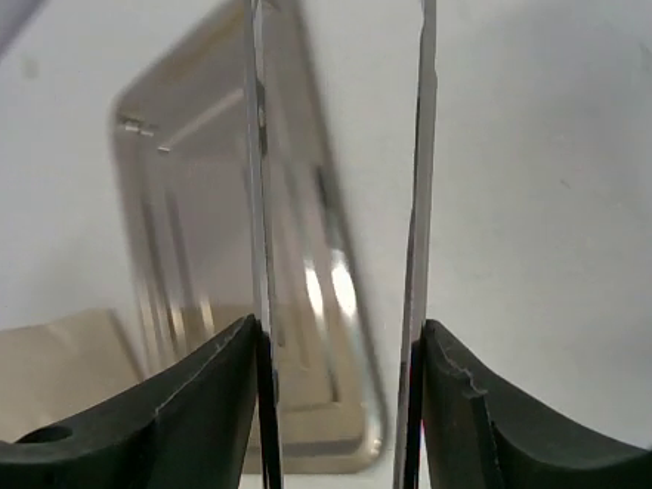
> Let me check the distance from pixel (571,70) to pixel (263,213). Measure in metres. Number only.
0.238
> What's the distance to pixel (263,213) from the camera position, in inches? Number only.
17.4
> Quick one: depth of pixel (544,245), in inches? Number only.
11.7
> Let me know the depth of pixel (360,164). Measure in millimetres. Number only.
385
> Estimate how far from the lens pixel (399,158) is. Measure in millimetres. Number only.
364
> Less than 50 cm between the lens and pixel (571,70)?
Yes.
